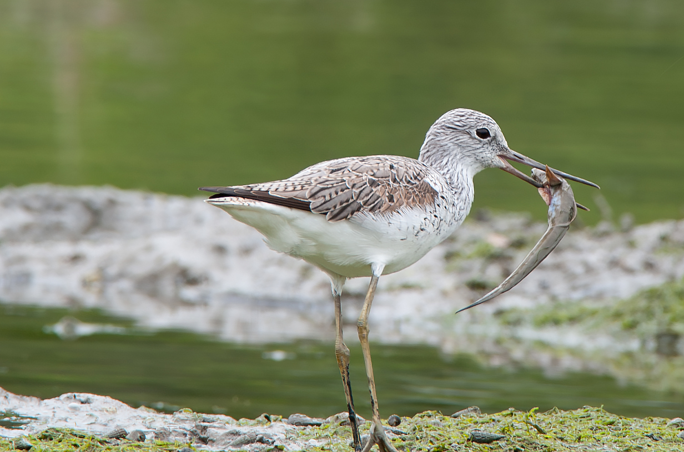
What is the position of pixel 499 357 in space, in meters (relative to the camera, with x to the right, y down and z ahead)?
(1.14, 0.96, 18.86)

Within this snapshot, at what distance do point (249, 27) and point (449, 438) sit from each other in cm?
3685

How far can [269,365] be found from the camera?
17.7 m

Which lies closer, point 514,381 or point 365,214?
point 365,214

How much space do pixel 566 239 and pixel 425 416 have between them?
875 cm

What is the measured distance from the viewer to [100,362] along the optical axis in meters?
17.3

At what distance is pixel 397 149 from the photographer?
101ft

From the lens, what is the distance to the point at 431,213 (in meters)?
12.6

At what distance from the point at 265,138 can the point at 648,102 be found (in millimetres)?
9373

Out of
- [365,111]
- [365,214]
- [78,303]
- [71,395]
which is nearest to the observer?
[365,214]

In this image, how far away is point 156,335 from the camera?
19.0 metres

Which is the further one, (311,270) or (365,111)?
(365,111)

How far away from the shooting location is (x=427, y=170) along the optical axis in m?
13.1

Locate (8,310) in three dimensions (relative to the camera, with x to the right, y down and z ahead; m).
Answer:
(-2.59, 0.66, 20.26)

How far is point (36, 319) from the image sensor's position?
1971 centimetres

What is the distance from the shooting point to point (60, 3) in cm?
5538

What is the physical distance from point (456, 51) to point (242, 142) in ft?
48.7

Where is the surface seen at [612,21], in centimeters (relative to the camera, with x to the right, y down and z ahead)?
(596, -450, 5706)

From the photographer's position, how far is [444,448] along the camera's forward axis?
12.3m

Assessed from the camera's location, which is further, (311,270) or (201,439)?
(311,270)

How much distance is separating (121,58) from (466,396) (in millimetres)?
27881

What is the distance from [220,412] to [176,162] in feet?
48.5

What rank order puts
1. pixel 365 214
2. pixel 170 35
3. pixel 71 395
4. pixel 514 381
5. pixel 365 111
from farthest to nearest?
pixel 170 35
pixel 365 111
pixel 514 381
pixel 71 395
pixel 365 214
